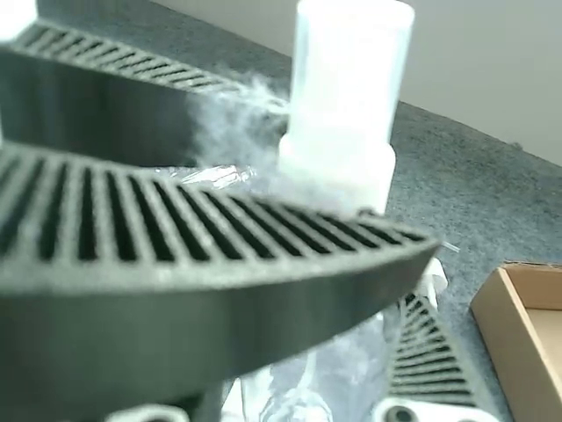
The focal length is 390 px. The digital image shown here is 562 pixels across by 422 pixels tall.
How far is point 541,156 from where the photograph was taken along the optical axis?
424mm

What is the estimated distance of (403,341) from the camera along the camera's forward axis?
9.6 cm

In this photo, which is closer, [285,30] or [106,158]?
[106,158]

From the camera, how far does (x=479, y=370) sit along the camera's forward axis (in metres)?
0.239

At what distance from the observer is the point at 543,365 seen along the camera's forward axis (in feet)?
0.647

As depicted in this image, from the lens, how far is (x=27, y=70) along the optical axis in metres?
0.072

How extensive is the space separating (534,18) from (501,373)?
319mm

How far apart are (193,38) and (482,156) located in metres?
0.394

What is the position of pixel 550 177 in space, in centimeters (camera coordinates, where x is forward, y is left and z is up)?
(39.4, -25.6, 3.4)

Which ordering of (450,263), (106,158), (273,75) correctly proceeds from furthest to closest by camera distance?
(273,75)
(450,263)
(106,158)

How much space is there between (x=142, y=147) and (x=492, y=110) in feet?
1.416

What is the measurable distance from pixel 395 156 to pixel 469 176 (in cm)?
7.2

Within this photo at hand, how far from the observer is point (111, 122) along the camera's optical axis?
83mm

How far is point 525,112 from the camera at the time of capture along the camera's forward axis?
411 mm

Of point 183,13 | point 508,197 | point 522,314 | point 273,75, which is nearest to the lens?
point 522,314

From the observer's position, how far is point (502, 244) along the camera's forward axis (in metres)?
0.320

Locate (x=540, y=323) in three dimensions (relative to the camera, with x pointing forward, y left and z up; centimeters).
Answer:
(26.5, -16.6, -7.5)

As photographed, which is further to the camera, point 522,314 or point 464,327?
point 464,327

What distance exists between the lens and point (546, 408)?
0.192 metres

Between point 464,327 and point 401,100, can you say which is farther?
point 401,100

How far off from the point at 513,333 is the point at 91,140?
230 millimetres

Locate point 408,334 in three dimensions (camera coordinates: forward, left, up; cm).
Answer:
(9.8, -2.9, -3.0)
